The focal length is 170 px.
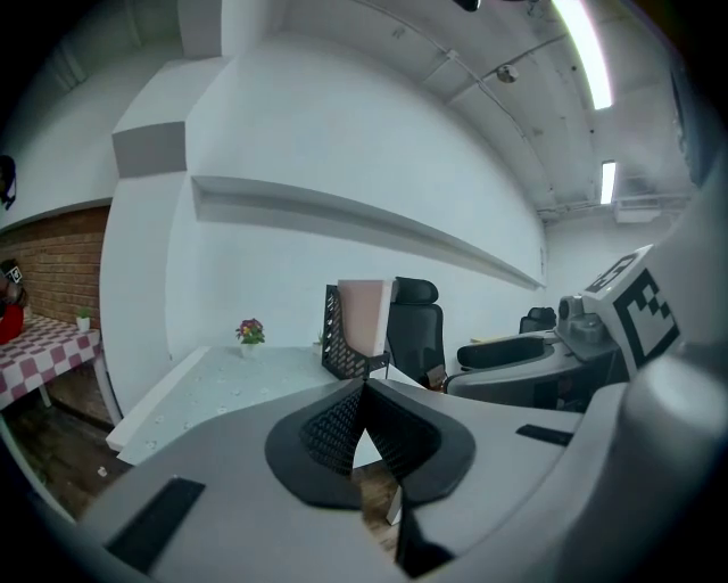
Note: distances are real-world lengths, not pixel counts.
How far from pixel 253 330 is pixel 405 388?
2.229 ft

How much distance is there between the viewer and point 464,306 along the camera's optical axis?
1.461m

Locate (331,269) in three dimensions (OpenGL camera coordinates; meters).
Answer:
(-0.173, 0.127, -0.902)

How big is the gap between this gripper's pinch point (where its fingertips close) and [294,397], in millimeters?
55

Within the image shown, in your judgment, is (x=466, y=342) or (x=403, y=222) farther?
(x=466, y=342)

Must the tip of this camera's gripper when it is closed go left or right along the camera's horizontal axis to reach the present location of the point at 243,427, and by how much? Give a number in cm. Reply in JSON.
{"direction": "left", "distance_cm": 5.4}

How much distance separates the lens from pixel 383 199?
845 millimetres

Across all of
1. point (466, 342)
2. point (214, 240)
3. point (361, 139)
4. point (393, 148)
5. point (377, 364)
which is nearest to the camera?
point (377, 364)

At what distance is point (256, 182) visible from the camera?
1.934ft

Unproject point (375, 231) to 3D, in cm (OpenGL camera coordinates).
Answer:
(7.3, 37.5, -101.2)

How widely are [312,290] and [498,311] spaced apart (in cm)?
222.3

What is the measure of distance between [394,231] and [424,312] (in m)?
0.572

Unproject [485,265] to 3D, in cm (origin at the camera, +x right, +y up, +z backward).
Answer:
(130.6, 29.2, -161.7)

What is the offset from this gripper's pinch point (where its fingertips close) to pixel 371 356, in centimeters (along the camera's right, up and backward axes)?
(1.2, -12.2, -34.2)

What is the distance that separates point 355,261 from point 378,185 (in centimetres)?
43.7

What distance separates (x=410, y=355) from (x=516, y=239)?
7.223ft

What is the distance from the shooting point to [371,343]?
0.466 metres

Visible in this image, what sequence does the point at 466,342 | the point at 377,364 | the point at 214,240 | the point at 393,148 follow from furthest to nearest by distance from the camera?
the point at 466,342 → the point at 393,148 → the point at 214,240 → the point at 377,364

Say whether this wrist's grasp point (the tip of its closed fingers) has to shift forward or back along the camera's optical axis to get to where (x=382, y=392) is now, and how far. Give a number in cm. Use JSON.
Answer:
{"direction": "back", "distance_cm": 2.3}

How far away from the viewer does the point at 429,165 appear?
0.992 metres

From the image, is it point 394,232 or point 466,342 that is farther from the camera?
point 466,342

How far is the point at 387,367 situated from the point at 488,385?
0.422 metres

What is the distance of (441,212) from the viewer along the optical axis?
1050 millimetres

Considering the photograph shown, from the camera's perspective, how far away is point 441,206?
3.452 ft

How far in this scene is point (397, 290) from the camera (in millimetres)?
994

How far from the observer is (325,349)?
24.47 inches

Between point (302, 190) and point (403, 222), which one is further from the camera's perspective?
point (403, 222)
